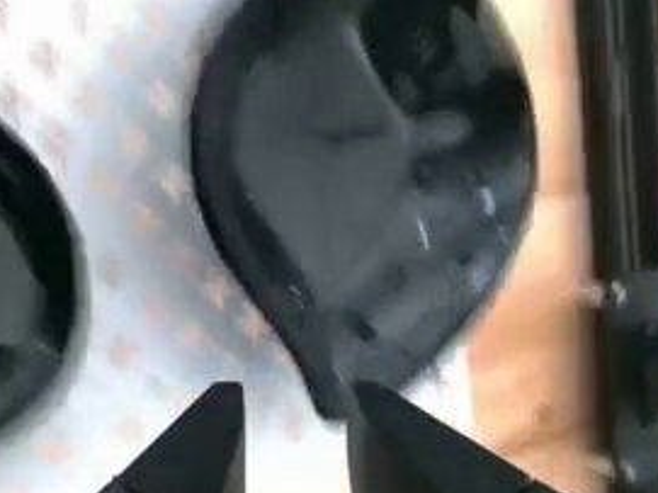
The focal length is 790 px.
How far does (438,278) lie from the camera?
169 millimetres

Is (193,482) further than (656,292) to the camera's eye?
No

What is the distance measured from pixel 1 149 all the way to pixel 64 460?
5.9 cm

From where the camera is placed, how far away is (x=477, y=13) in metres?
0.179

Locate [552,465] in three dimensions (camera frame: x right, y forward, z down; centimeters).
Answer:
(13.0, 47.7, 13.0)

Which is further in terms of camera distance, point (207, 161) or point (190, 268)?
point (190, 268)

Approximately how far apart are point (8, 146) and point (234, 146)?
0.122 feet

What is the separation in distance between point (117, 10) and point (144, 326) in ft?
0.206

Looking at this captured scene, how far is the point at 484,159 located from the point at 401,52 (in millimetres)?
33

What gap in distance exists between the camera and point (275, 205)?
140 mm

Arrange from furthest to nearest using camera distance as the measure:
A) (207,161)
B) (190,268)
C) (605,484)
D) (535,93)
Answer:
(605,484)
(535,93)
(190,268)
(207,161)

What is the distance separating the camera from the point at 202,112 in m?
0.135

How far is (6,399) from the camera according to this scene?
0.119 metres

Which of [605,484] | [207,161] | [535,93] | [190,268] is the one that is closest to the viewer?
[207,161]

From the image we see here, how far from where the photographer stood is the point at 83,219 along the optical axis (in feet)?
0.479

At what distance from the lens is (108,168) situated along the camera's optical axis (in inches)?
5.92

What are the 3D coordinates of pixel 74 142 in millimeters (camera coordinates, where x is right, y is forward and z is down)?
(-49, 146, -20)

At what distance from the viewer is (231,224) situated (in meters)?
0.137

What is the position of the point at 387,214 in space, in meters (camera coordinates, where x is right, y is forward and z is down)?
(0.011, 0.159, -0.006)

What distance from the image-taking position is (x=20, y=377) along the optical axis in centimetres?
12.0

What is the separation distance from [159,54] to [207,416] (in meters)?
0.094

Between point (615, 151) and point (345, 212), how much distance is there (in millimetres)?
401

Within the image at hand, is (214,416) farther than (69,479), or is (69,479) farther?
(69,479)
